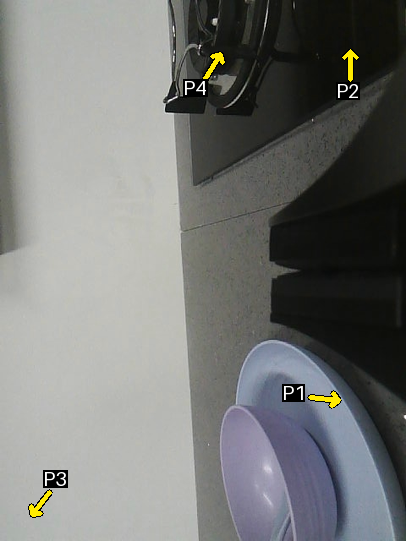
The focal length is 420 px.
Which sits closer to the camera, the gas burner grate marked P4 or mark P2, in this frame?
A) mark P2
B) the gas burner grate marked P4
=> A
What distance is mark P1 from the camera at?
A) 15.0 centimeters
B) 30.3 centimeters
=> B
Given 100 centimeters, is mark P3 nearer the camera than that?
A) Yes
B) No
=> A
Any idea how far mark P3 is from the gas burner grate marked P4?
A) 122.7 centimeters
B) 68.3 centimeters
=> B
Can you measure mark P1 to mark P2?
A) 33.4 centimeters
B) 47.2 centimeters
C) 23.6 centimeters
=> C
